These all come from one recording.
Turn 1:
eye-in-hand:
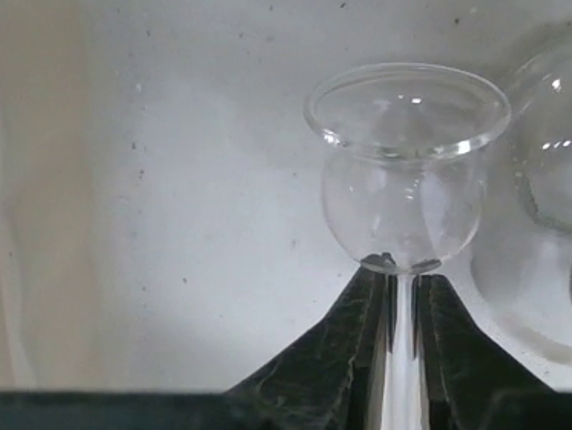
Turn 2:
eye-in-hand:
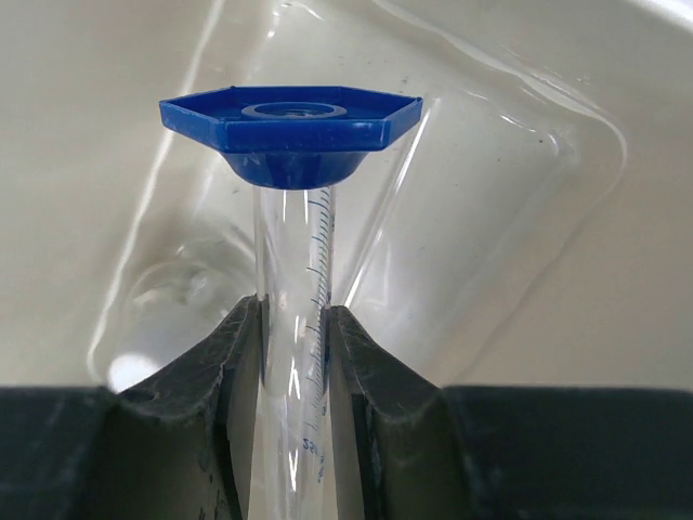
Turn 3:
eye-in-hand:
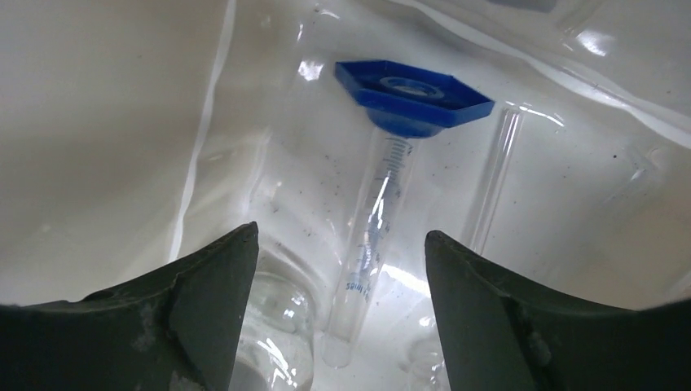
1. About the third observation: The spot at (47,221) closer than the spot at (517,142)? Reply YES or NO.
NO
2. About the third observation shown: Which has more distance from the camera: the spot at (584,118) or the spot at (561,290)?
the spot at (561,290)
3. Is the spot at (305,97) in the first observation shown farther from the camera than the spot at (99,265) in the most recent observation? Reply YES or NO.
NO
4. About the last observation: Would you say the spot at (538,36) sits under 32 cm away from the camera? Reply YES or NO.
YES
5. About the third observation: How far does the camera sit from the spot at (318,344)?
about 22.9 cm
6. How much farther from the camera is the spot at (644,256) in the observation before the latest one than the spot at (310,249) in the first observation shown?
4.2 cm
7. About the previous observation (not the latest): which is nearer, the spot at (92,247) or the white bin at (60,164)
the white bin at (60,164)
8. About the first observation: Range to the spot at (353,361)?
about 9.1 cm
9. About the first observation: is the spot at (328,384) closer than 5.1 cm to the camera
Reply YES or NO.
NO
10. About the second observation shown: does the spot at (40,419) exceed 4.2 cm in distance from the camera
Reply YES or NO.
NO
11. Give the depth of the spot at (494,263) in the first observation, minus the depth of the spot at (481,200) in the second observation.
-6.1 cm
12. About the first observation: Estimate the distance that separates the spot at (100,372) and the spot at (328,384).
about 13.4 cm
